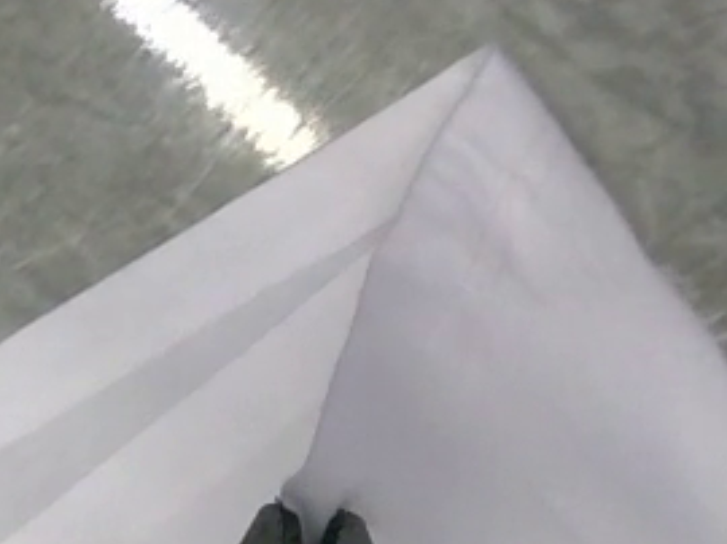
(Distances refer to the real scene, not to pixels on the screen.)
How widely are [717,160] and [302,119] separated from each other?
9.7 centimetres

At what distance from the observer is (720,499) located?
0.830 feet

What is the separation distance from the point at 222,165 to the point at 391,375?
0.201 feet

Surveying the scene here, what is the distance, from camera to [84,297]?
0.782 ft

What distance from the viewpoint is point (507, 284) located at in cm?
24.8

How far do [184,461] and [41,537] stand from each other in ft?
0.124

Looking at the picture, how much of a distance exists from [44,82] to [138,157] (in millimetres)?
26

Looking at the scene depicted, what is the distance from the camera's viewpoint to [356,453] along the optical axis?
0.245m

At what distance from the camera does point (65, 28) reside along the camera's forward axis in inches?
9.30

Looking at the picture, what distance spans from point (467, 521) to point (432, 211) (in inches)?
2.90

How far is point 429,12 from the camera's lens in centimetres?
24.4

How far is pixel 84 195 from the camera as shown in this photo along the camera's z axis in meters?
0.238

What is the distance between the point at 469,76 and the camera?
24.5 cm

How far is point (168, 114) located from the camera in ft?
0.784

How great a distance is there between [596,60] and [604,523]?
0.109m

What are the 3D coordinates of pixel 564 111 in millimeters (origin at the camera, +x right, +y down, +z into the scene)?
(46, -36, 248)

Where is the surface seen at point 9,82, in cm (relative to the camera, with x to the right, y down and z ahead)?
(-7.7, -4.1, 23.5)

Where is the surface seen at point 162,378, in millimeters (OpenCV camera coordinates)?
(-46, 25, 241)
